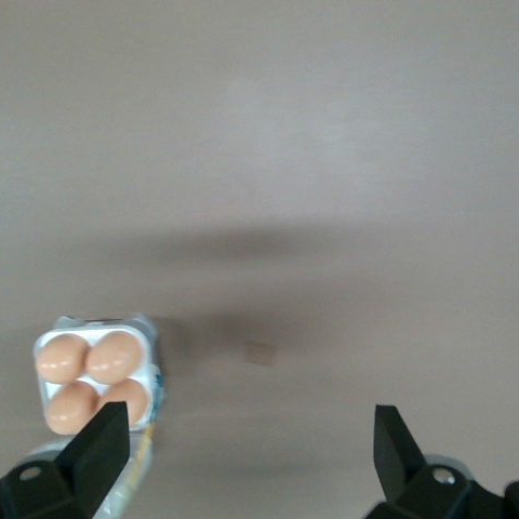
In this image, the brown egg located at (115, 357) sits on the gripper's left.
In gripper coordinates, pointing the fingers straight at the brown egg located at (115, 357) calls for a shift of 13.0 cm to the left and 4.4 cm down.
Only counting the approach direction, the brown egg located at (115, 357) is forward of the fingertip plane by 18.8 cm.
